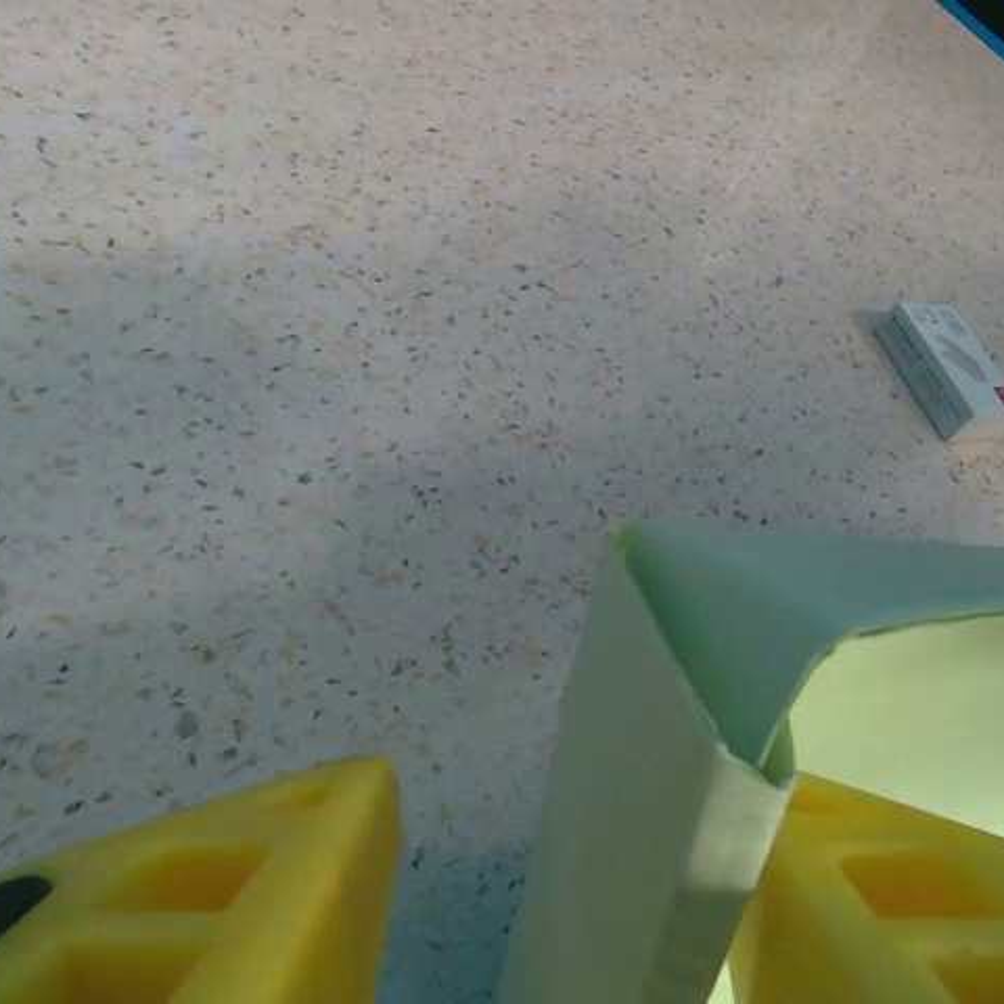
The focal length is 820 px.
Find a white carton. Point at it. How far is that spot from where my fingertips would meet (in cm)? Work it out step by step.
Where the fingertips would meet: at (552, 800), depth ≈ 9.3 cm
White carton: at (944, 364), depth ≈ 29.0 cm
Ahead = object depth - fingertip depth = 29.0 - 9.3 = 19.7 cm
Right of the fingertips ≈ 14.3 cm
Down from the fingertips ≈ -8.3 cm
Distance = √(ahead² + right² + down²) = √(19.7² + 14.3² + (-8.3)²) = 25.7 cm
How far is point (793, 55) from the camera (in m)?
0.44
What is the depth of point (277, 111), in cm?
26.5
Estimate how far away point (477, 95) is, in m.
0.31
